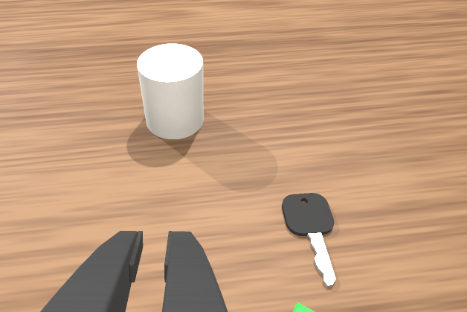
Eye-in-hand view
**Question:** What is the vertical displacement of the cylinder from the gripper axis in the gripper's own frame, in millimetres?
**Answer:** Roughly 22 millimetres up.

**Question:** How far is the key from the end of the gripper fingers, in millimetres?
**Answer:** 127 millimetres, roughly.

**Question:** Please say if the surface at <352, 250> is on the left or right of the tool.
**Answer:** Should be right.

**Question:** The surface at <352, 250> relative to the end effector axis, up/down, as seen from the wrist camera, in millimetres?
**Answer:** Moving 55 millimetres down aligns it.

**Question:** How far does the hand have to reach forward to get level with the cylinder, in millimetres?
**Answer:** 135 millimetres from the fingertips.

